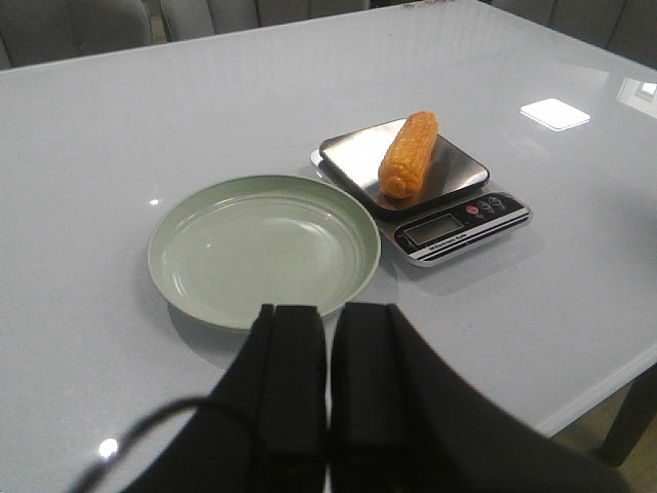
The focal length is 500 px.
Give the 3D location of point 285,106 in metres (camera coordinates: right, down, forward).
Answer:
(-0.060, -0.161, 0.695)

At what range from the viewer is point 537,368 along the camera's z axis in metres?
0.382

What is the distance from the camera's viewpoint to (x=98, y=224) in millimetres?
496

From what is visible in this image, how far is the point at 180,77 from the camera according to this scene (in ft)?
2.478

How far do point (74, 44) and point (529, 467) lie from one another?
113.6cm

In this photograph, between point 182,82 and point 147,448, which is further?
point 182,82

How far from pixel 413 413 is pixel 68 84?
791mm

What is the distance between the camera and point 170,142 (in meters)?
0.616

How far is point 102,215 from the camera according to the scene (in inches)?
19.96

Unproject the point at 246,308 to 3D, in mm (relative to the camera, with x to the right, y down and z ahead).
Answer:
(-66, 68, 404)

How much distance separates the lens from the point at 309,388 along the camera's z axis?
0.085m

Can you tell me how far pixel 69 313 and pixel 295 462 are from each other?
39.7 cm

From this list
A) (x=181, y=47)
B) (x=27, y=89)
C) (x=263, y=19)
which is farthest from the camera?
(x=263, y=19)

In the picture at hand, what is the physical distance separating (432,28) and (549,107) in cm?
32.9

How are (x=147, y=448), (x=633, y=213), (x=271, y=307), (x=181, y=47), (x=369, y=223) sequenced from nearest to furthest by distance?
1. (x=271, y=307)
2. (x=147, y=448)
3. (x=369, y=223)
4. (x=633, y=213)
5. (x=181, y=47)

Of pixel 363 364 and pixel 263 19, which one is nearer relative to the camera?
pixel 363 364

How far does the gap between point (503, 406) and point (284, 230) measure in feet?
0.784

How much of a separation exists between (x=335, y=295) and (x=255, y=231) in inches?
4.33

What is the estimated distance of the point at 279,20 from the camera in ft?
3.961

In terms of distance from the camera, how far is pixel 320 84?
74.8 centimetres

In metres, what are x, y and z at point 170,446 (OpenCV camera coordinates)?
(-0.021, 0.030, 0.069)

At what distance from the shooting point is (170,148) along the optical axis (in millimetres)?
606

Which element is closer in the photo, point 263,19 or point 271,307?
point 271,307
